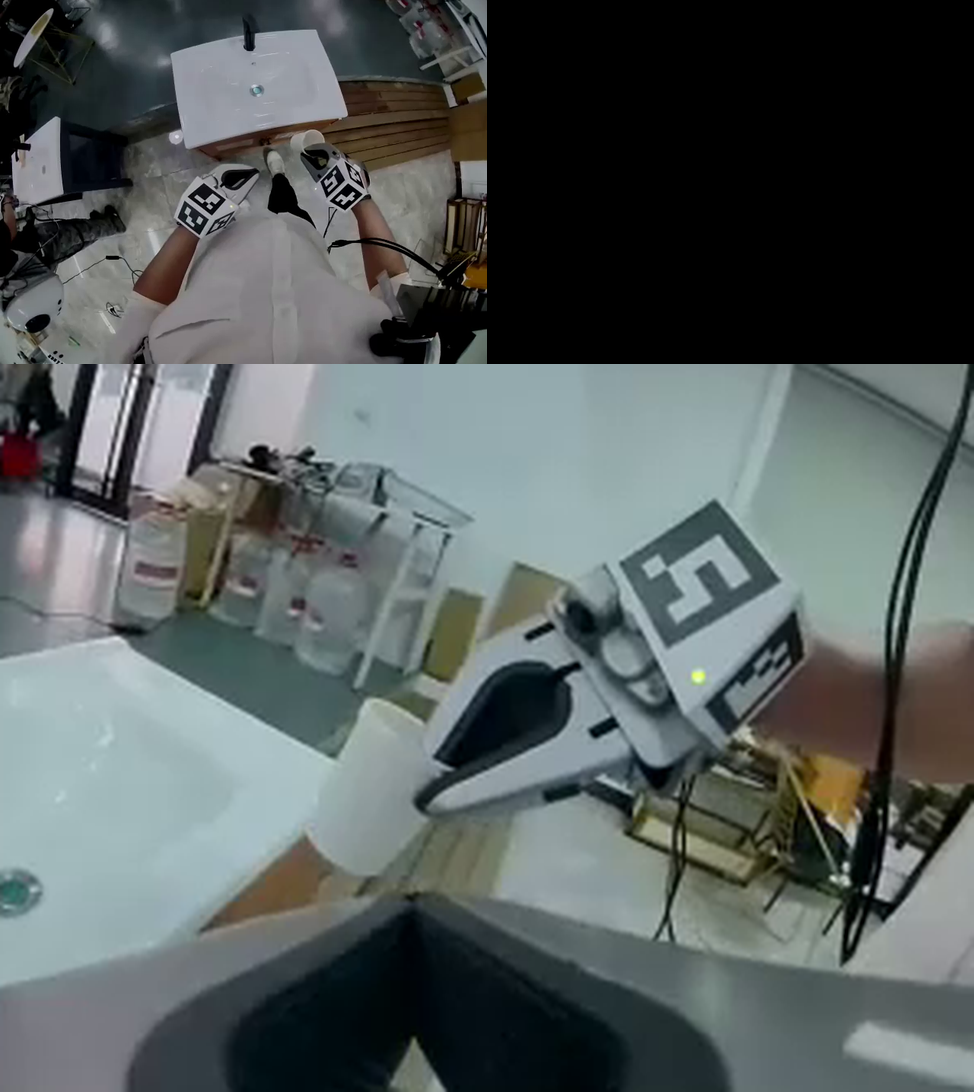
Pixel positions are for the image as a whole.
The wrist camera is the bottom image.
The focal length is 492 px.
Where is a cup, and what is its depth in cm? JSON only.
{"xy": [369, 788], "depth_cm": 23.8}
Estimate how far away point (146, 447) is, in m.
3.342
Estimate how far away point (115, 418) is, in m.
3.377
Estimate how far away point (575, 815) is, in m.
2.205
